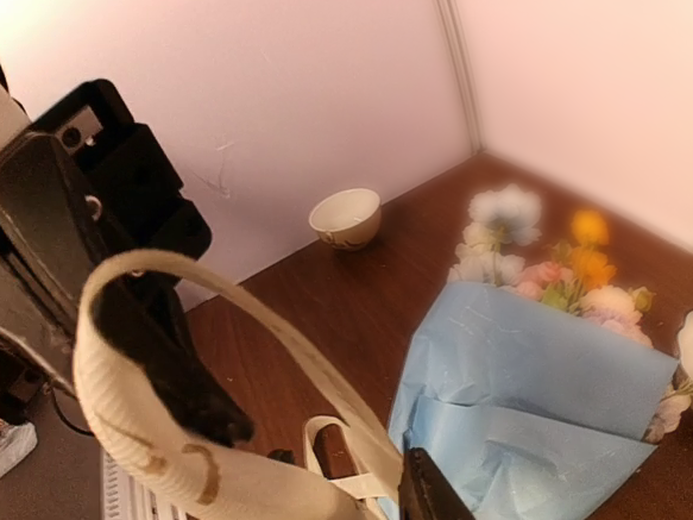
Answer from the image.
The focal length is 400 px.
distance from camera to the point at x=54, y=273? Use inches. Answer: roughly 2.4 inches
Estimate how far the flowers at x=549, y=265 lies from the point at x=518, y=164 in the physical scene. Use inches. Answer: roughly 13.8 inches
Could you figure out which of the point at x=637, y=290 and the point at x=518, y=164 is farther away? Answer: the point at x=518, y=164
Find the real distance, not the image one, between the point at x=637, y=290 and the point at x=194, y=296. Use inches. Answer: roughly 26.8 inches
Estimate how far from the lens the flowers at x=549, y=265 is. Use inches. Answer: roughly 16.7 inches
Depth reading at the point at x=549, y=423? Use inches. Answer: roughly 8.7 inches
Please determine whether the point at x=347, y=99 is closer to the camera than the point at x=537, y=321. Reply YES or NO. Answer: NO
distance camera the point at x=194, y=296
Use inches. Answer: roughly 27.0 inches
